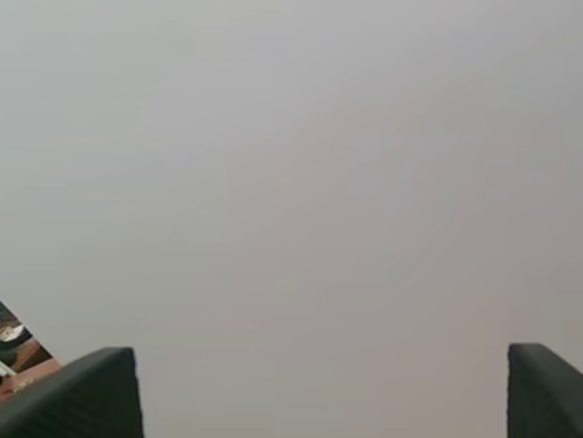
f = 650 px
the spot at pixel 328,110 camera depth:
51.3 cm
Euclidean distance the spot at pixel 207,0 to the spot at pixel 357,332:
31.5 cm
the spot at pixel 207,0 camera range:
49.5 cm
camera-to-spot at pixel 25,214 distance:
61.0 cm
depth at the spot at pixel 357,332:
60.3 cm
